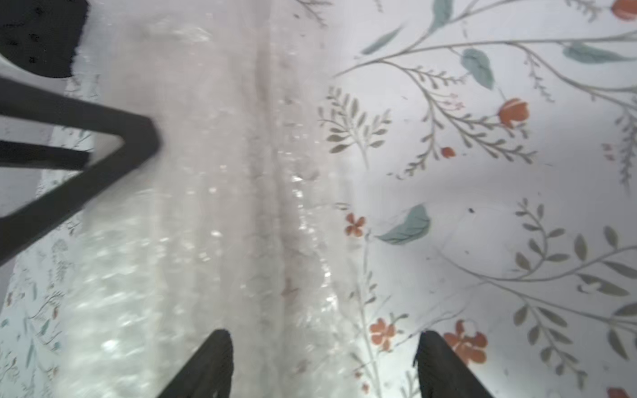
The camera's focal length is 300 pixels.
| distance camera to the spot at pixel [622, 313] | 4.1 in |
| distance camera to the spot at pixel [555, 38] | 4.9 in |
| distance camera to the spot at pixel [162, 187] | 5.5 in |
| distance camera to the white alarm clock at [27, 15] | 13.0 in |
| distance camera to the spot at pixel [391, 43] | 6.6 in |
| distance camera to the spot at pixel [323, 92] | 7.4 in |
